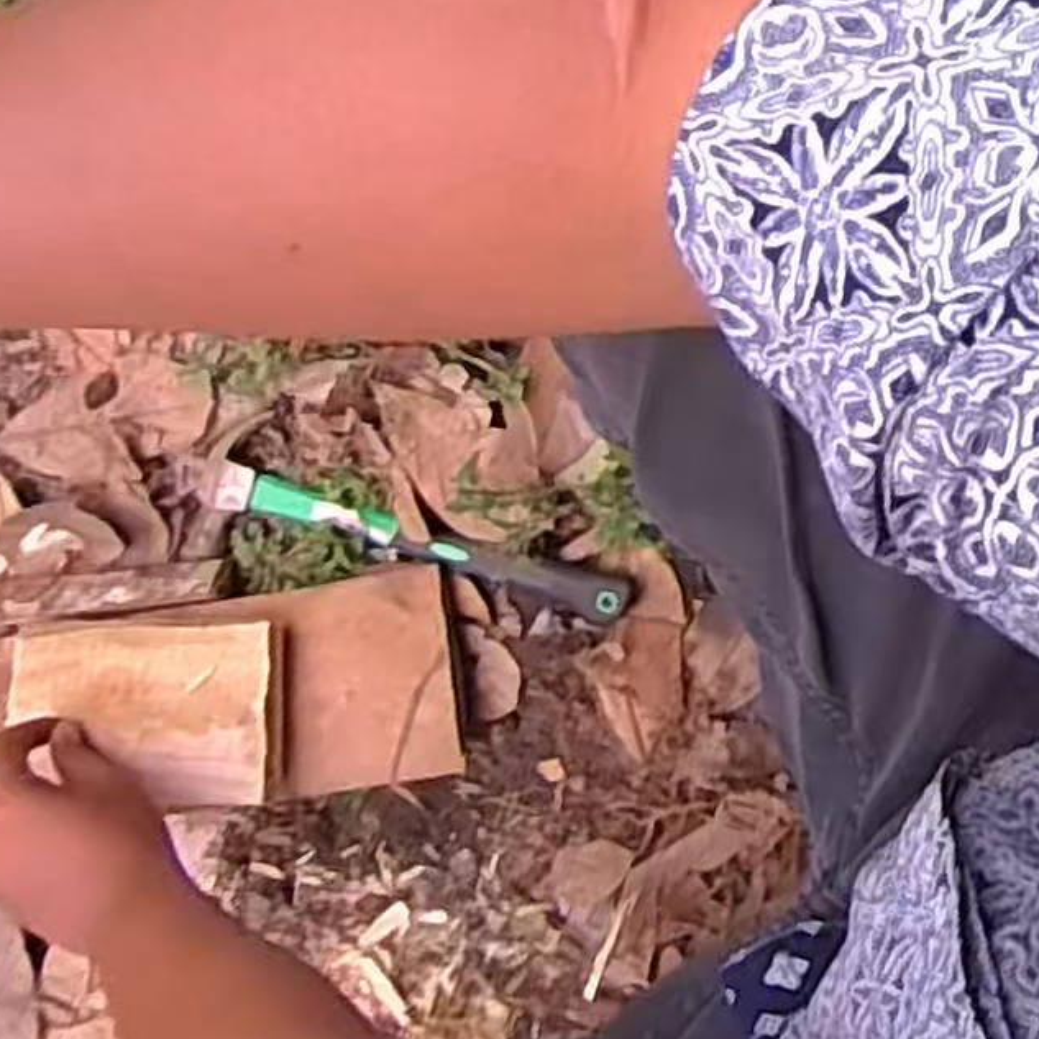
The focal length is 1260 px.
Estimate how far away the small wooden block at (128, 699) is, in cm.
71.3
